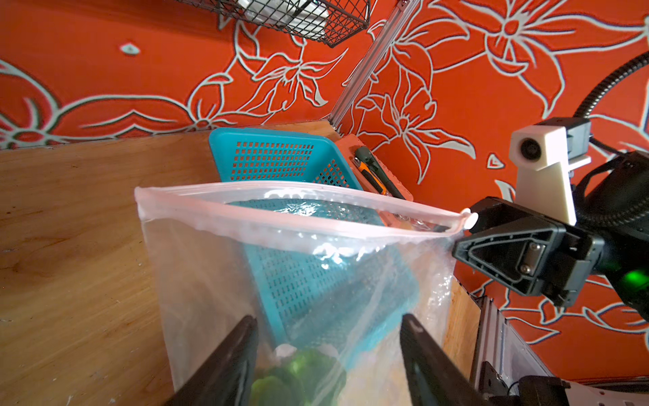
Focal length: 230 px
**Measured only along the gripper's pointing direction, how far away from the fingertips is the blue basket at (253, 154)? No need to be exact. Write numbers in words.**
Fourteen inches.

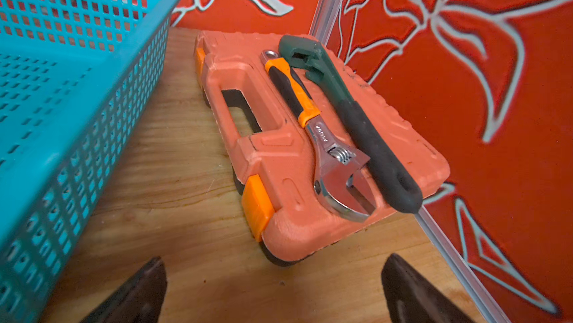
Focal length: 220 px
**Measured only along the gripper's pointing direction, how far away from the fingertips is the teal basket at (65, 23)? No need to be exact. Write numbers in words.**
Nine inches.

